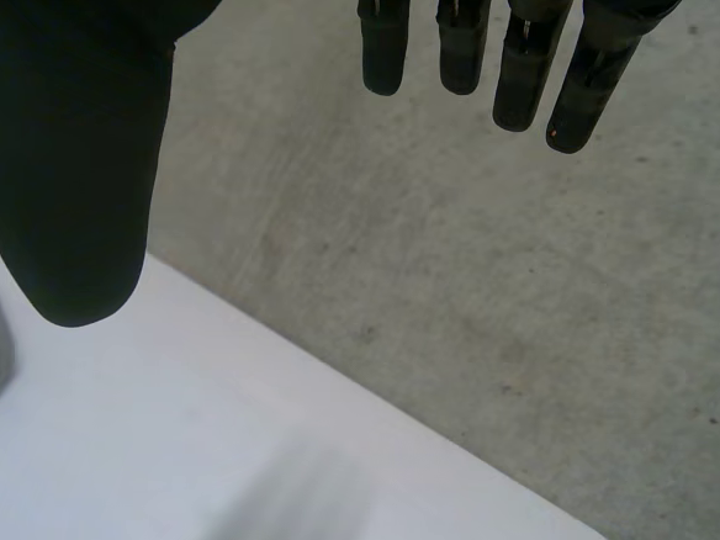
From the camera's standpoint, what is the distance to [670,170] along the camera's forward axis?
1.874ft

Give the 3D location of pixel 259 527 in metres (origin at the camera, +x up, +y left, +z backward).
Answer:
(-0.206, 0.081, -0.392)

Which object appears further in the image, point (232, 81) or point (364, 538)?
point (232, 81)

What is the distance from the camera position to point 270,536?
38.9 cm

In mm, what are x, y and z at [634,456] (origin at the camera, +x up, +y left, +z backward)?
(-245, -360, -632)

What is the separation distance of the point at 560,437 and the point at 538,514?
103mm

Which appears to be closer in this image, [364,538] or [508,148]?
[364,538]

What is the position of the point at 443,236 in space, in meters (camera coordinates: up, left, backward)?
(0.046, -0.111, -0.650)

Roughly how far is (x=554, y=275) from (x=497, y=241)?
0.277ft

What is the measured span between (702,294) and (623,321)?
0.311ft

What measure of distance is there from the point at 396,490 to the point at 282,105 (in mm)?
513

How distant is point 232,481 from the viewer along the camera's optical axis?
0.422 m

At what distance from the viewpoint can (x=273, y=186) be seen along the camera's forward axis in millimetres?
699

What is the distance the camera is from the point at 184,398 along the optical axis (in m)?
0.491

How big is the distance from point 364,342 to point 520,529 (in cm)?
30.2

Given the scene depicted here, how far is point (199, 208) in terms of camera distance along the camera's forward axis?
732mm

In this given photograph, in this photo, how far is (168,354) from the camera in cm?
54.5

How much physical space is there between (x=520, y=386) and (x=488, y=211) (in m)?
0.240

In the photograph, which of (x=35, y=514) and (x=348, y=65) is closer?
(x=35, y=514)

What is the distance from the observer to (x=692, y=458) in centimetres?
61.5

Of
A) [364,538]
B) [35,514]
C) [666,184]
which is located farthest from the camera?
[666,184]

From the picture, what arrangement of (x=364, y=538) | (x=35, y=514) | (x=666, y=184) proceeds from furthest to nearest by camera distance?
(x=666, y=184) → (x=364, y=538) → (x=35, y=514)

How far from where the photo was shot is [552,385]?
645 millimetres
